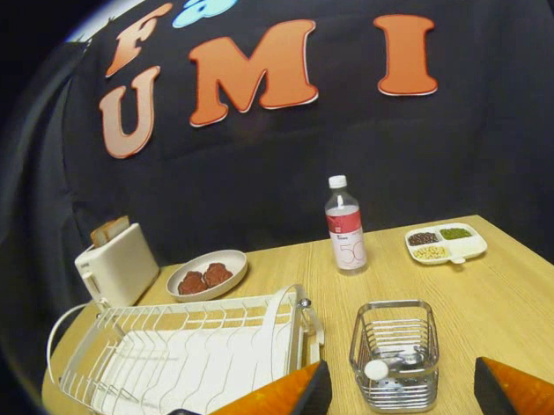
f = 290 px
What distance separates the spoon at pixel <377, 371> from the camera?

19.2 cm.

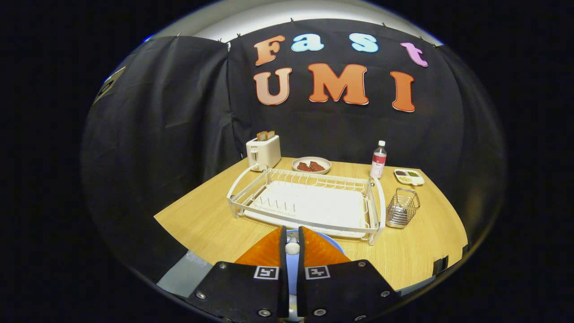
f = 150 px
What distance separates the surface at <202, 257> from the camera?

24.0 cm.

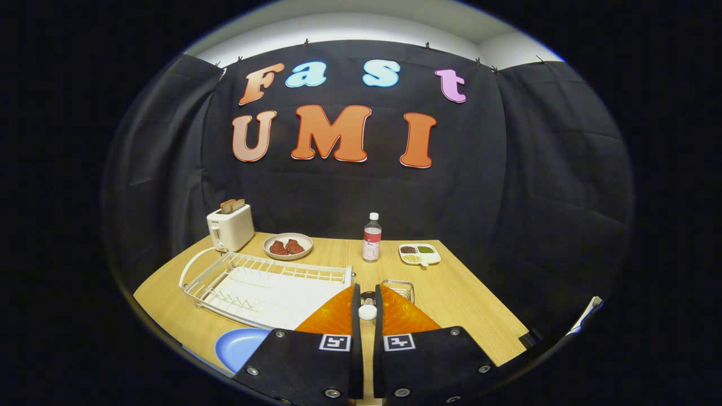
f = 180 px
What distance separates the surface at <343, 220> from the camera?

82.8 cm.

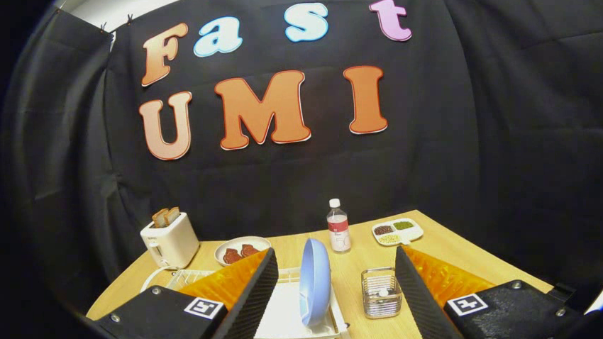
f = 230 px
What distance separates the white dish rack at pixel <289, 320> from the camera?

37.7 cm.

